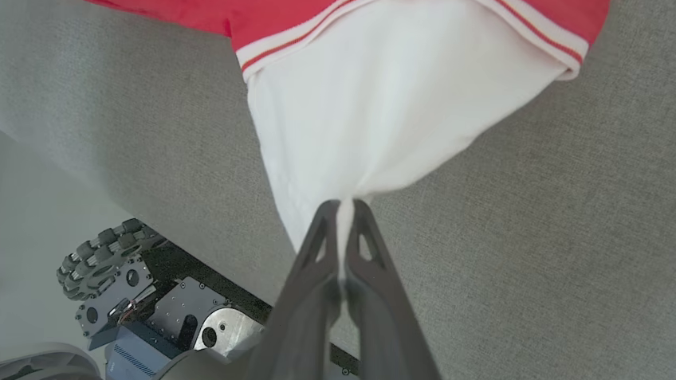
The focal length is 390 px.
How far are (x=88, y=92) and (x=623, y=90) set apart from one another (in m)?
0.377

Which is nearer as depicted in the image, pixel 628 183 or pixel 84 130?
pixel 628 183

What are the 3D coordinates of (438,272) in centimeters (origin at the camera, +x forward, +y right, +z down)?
(21.8, 5.6, 4.5)

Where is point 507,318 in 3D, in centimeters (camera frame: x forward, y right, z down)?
(20.7, 8.9, 6.7)

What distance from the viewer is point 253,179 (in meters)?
0.262

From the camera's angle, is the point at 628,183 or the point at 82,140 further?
the point at 82,140

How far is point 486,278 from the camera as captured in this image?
20.8cm

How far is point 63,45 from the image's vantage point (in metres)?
0.332

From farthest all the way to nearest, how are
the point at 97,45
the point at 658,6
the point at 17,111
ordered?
the point at 17,111
the point at 97,45
the point at 658,6

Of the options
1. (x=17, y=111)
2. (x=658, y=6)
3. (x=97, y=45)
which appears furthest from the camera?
(x=17, y=111)

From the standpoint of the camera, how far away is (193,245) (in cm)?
29.5

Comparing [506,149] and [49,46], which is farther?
[49,46]

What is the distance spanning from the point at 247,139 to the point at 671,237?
237 mm

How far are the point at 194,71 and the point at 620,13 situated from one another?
0.839 feet

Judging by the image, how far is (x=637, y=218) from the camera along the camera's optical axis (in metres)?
0.176

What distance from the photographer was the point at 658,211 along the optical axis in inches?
6.78

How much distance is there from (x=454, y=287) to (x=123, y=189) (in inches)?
10.26

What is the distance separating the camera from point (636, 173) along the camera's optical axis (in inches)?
6.84

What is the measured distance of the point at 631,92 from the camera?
0.170 metres

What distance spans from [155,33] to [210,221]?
5.65 inches

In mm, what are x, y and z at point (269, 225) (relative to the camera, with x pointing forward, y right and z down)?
(262, -45, 23)

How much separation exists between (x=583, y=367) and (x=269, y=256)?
18.8cm

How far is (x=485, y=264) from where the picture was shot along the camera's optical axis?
207 mm
